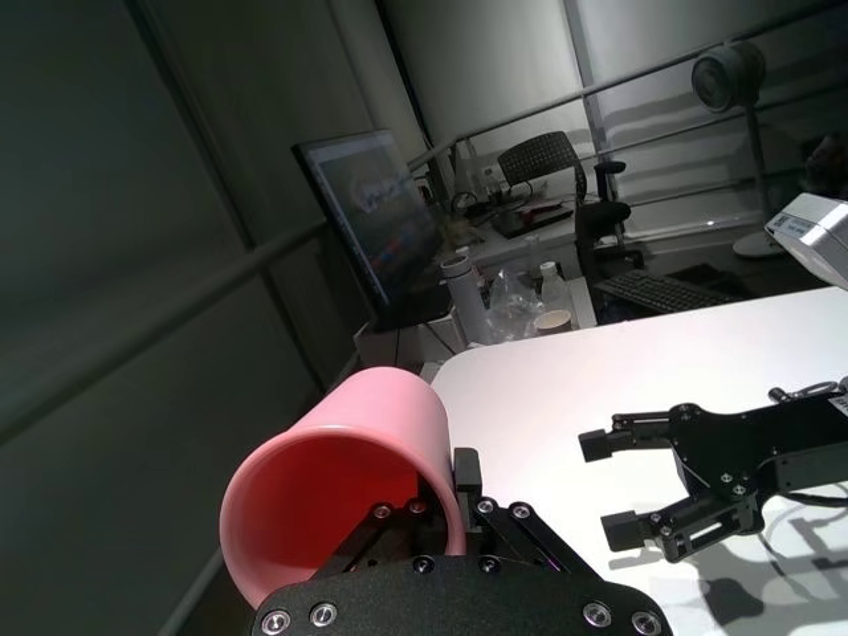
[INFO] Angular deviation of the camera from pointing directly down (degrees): 72
